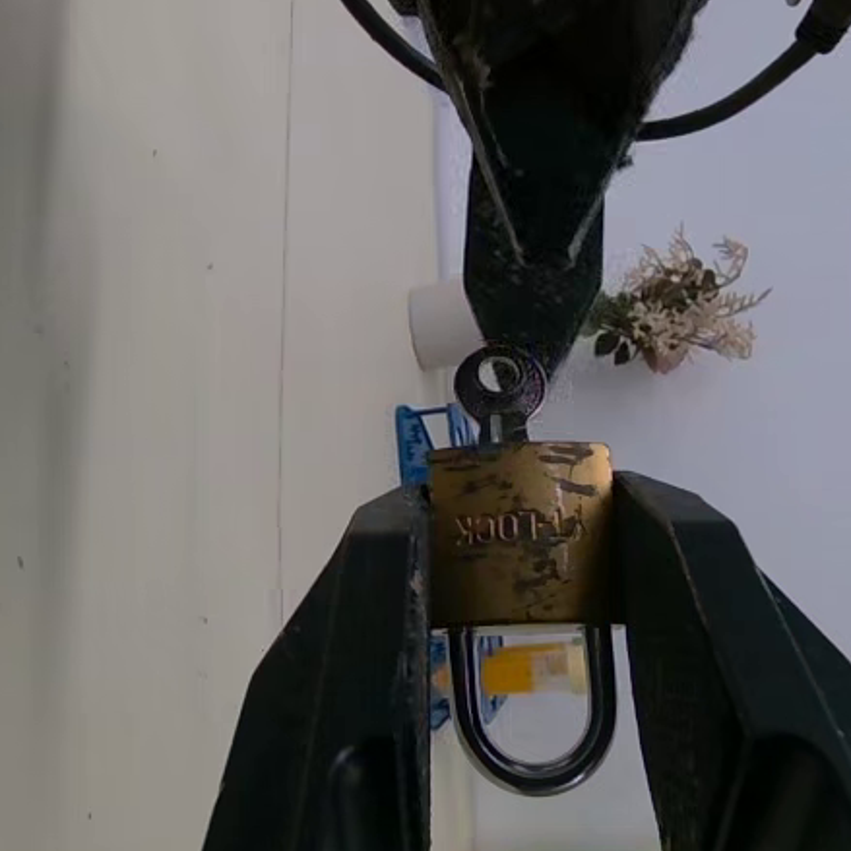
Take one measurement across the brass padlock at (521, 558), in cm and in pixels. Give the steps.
Actual span ≈ 2.2 cm
Edges: (520, 442), (522, 623)
Span in pixels = √((522 − 520)² + (623 − 442)²) = 181 px
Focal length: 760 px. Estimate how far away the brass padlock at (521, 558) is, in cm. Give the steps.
Distance from the camera = focal length × actual span / span in pixels = 760 × 2.2 / 181 = 9.2 cm
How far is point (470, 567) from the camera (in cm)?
9.4
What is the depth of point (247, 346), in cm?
34.4
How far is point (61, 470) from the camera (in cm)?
20.9
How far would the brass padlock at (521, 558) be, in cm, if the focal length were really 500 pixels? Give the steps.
Distance from the camera = focal length × actual span / span in pixels = 500 × 2.2 / 181 = 6.1 cm
